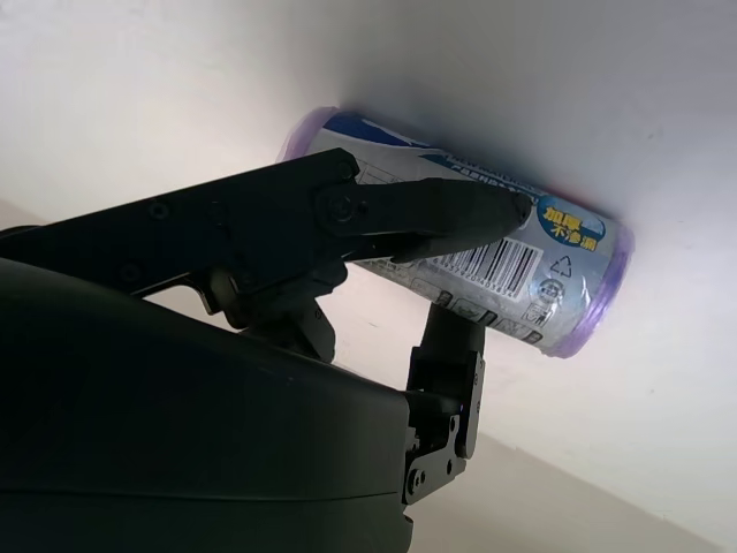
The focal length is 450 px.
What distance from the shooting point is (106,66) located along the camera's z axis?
0.666 feet

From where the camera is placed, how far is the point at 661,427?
25.7 centimetres

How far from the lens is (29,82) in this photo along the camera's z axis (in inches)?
9.64

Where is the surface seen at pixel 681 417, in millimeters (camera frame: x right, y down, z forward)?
(160, 74, 237)

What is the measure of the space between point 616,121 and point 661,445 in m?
0.244

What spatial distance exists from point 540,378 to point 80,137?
31.7 cm

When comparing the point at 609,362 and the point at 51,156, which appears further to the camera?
the point at 51,156

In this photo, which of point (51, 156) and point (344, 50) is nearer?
point (344, 50)

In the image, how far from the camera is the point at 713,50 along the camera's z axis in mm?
96

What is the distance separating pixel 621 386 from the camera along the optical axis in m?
0.238

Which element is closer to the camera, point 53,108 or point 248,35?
point 248,35

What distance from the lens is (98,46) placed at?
19.4 centimetres

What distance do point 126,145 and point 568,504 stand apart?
0.491 metres

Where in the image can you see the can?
(554, 271)

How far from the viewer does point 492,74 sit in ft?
0.404

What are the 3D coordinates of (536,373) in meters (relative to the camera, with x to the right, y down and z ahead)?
(0.094, 0.057, 0.269)

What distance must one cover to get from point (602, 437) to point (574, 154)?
0.815 ft

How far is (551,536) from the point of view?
1.555 feet
